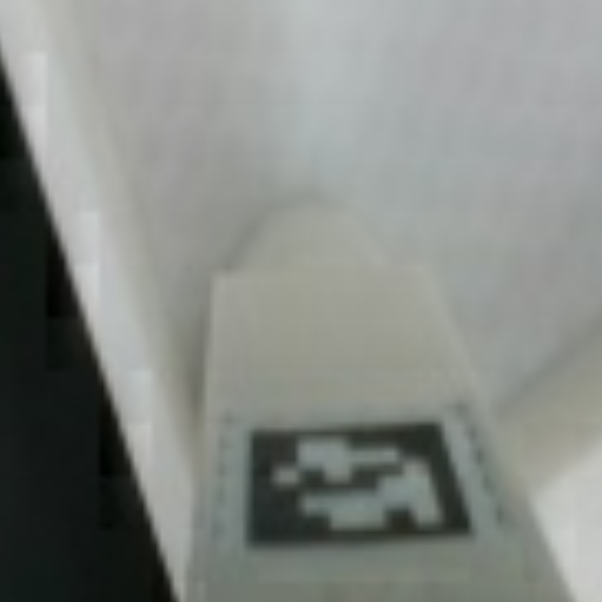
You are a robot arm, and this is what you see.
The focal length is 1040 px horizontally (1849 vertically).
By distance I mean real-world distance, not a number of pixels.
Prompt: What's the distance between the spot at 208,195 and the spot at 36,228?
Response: roughly 29 mm

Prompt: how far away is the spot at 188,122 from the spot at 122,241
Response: roughly 20 mm

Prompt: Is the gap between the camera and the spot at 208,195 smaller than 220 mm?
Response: yes

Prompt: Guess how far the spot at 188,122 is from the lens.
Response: roughly 173 mm

